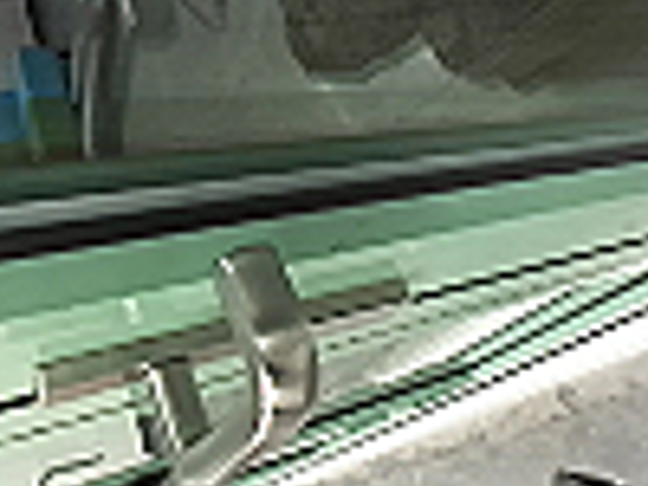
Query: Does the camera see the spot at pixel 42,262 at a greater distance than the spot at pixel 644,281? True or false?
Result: false
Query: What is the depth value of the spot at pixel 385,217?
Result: That's 282 millimetres.
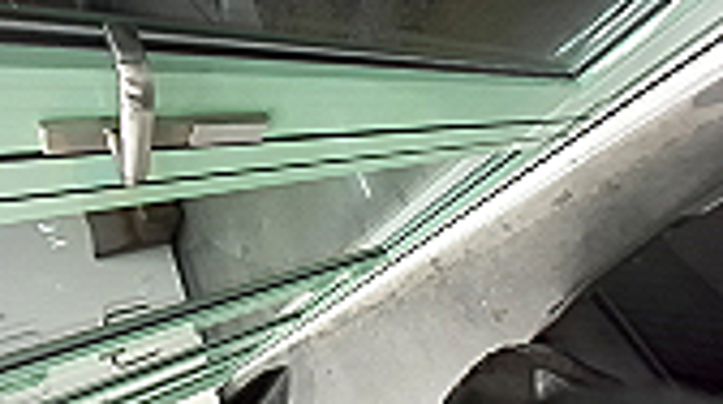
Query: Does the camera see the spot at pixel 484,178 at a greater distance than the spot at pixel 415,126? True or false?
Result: true
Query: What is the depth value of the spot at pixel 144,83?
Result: That's 250 millimetres.
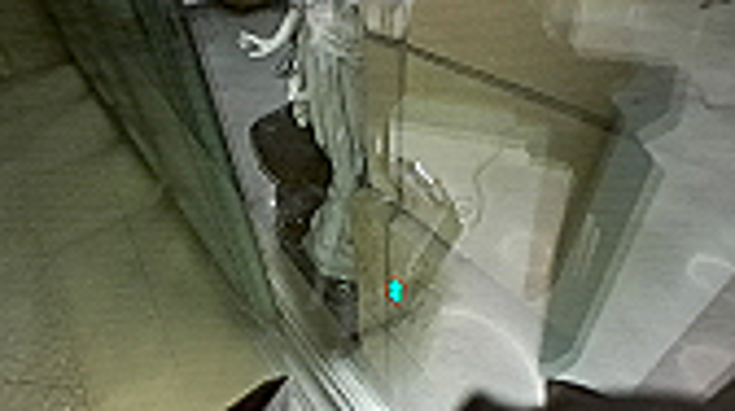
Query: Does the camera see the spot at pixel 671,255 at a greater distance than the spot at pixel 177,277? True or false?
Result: false
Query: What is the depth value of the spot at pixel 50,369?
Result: That's 1207 millimetres.
